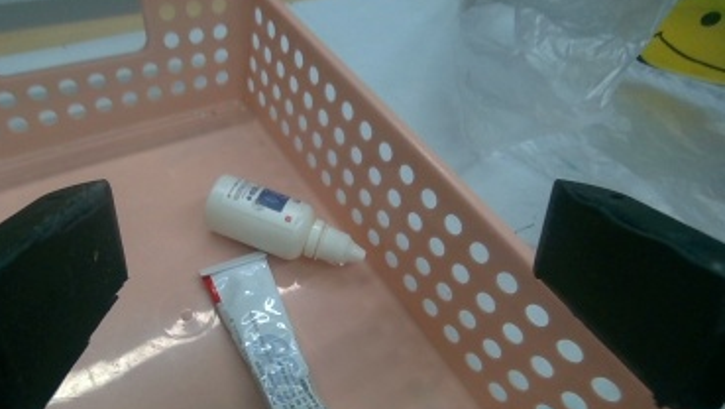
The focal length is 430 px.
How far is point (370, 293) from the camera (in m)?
0.223
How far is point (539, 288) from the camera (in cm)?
14.8
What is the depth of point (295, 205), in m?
0.211
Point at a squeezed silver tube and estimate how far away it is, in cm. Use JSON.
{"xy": [278, 364], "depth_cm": 18.4}
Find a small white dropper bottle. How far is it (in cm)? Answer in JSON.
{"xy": [270, 215], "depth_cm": 20.6}
